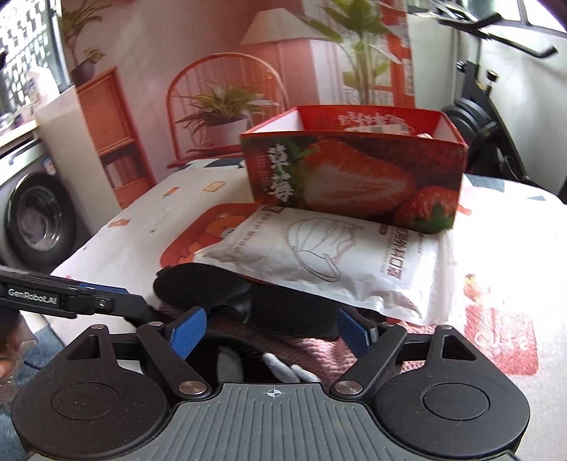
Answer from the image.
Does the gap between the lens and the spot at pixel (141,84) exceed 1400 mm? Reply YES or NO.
NO

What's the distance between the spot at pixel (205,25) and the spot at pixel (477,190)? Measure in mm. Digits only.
881

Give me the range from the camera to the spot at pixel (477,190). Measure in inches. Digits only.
14.7

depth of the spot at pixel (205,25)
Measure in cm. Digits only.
60.5

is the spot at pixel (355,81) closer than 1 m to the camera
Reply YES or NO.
YES

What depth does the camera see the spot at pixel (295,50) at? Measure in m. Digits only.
0.688

